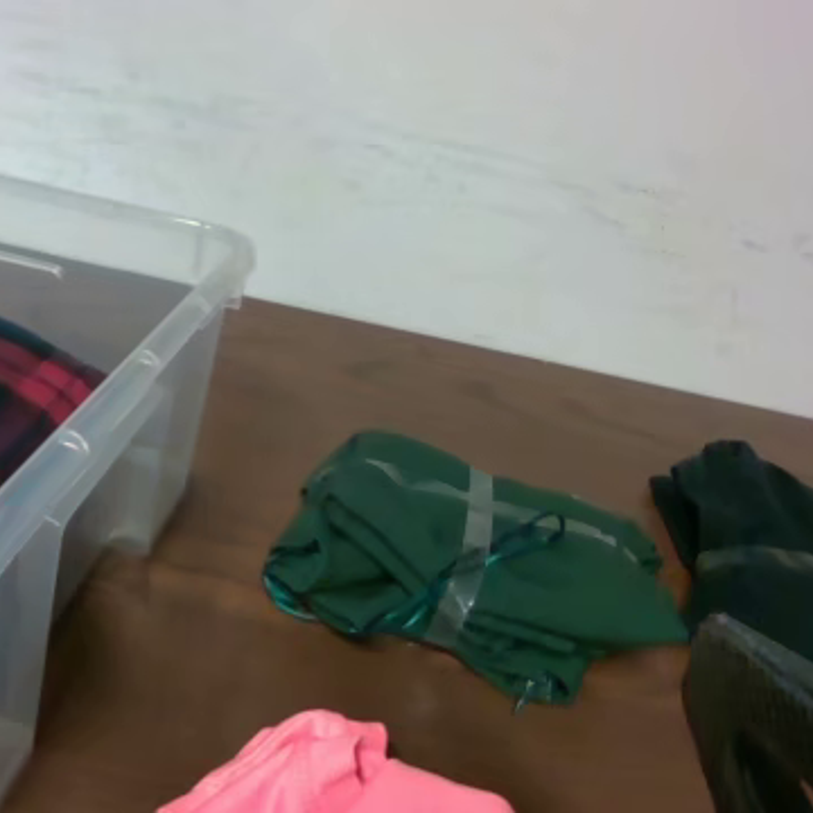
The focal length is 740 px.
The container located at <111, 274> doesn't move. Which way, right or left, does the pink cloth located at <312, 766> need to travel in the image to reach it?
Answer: Left.
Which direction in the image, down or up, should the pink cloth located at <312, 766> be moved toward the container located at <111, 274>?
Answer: Up.
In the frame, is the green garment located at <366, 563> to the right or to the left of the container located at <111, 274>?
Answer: Right.
